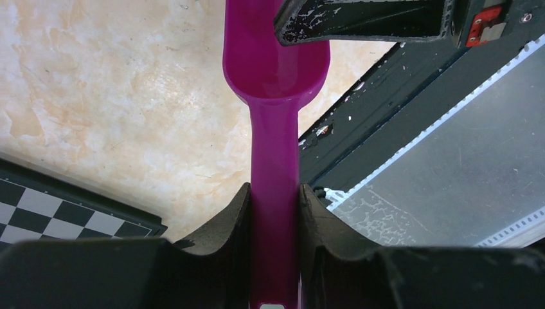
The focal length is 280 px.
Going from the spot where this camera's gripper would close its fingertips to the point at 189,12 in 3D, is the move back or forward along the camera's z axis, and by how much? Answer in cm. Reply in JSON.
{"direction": "forward", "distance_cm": 9.1}

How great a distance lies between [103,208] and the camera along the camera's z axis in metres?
0.335

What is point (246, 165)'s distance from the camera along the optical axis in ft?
1.159

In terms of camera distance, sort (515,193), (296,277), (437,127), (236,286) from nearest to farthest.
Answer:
(236,286) → (296,277) → (437,127) → (515,193)

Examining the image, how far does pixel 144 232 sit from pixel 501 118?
1.624 feet

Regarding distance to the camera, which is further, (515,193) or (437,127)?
(515,193)

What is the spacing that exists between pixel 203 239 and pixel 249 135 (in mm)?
253

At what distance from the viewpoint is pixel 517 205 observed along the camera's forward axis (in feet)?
1.610

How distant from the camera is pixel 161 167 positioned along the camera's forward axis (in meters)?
0.336

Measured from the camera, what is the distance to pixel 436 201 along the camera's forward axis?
0.447 metres

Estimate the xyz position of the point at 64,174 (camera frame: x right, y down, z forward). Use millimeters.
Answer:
(-248, 24, 321)

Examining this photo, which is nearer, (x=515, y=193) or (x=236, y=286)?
(x=236, y=286)

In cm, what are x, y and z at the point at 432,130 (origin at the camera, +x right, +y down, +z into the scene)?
(20.0, -3.1, 35.6)

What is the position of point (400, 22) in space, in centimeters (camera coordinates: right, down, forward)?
(5.5, -5.9, 12.4)

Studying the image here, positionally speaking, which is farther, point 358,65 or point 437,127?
point 437,127

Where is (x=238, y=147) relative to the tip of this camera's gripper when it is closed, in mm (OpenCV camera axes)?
(-47, -28, 185)

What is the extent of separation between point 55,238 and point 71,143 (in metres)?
0.143

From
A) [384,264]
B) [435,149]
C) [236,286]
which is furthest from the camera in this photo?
[435,149]

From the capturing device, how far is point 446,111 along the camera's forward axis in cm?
34.1

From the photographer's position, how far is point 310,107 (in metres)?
0.315

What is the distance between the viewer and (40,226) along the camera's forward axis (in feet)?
1.103

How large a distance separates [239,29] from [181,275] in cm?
14.0

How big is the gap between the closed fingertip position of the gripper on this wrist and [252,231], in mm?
38

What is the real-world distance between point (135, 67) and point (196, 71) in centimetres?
5.7

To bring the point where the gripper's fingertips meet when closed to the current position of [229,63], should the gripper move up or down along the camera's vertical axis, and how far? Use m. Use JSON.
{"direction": "up", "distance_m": 0.067}

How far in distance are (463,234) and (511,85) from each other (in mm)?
312

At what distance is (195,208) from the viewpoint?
0.386 m
